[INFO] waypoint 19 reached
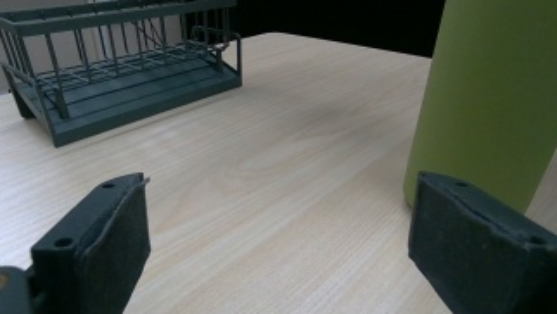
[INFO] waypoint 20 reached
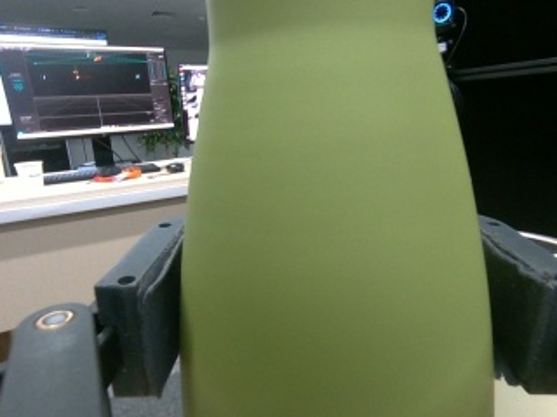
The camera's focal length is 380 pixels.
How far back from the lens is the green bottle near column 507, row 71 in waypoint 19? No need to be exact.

Approximately 180 millimeters.

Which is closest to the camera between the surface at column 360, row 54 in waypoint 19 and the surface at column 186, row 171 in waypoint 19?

The nearer one is the surface at column 186, row 171 in waypoint 19.

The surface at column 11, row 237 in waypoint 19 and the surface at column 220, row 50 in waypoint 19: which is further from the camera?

The surface at column 220, row 50 in waypoint 19 is farther.

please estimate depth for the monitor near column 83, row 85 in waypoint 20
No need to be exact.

Approximately 1540 millimeters.

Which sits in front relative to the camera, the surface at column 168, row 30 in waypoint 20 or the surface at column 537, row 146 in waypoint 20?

The surface at column 537, row 146 in waypoint 20 is nearer.

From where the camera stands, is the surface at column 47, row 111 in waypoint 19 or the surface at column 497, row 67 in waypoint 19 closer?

It's the surface at column 497, row 67 in waypoint 19.

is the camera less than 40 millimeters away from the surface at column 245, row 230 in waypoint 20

No.

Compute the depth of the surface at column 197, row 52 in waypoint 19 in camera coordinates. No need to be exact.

Depth: 458 millimeters.

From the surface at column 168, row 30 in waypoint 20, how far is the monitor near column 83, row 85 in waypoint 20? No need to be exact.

The distance is about 3584 millimeters.

